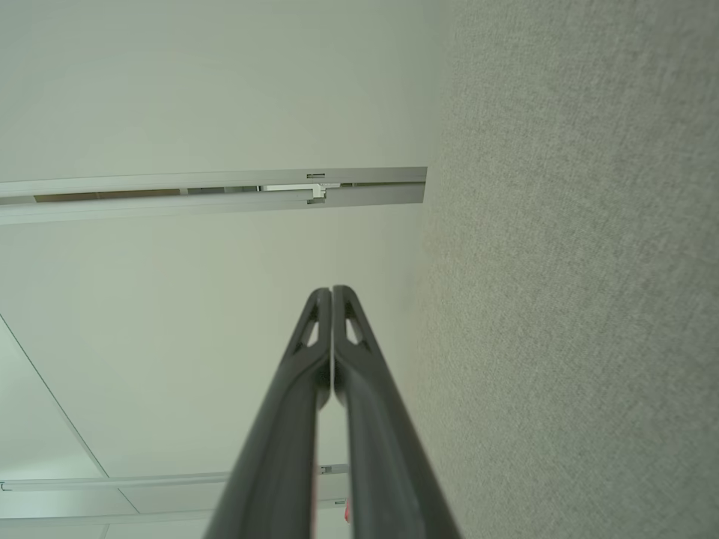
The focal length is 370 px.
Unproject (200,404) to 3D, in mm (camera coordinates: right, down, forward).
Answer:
(-466, 398, 1039)

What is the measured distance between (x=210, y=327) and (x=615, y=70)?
2.963 ft

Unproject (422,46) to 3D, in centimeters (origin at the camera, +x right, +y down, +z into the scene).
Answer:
(10.6, -37.4, 62.7)

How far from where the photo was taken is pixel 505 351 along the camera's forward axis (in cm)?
26.1

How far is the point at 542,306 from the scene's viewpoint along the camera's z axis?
0.221 meters

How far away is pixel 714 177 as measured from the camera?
0.130m

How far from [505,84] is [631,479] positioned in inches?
9.09

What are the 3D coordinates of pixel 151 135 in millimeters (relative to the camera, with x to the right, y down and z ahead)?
(-382, -248, 638)

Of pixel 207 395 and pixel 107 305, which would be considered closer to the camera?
pixel 107 305

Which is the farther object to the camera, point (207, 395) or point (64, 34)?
point (207, 395)

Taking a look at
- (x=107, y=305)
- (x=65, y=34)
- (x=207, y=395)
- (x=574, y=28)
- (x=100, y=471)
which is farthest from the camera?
(x=100, y=471)

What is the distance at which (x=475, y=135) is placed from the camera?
0.301 m

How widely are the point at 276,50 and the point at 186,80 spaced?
0.540 ft

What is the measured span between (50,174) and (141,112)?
22.9cm

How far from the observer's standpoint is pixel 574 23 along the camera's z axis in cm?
18.7

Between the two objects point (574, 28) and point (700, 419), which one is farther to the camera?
point (574, 28)

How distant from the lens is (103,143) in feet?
2.063

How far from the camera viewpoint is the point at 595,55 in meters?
0.175

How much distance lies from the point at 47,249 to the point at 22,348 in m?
0.324

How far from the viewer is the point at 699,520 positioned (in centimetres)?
14.2

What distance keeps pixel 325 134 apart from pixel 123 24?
0.371 m

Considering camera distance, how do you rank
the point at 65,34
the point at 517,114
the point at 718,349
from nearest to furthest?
the point at 718,349 → the point at 517,114 → the point at 65,34

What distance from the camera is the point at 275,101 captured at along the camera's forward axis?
0.639 meters
